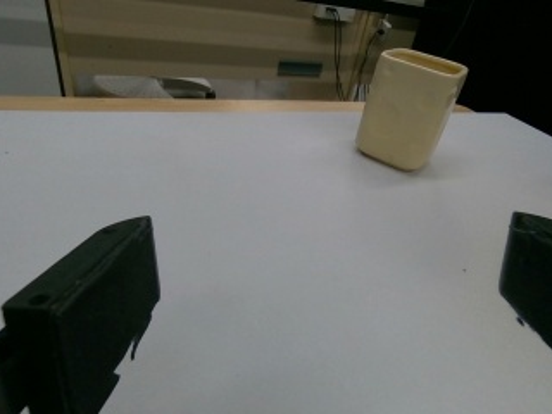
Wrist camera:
distance from camera to the spot at [330, 314] ... 0.231 m
the spot at [283, 59] camera distance ... 1.569 m
camera-to-spot at [266, 347] distance ... 0.206 m
depth at the spot at [100, 268] ... 0.070 m
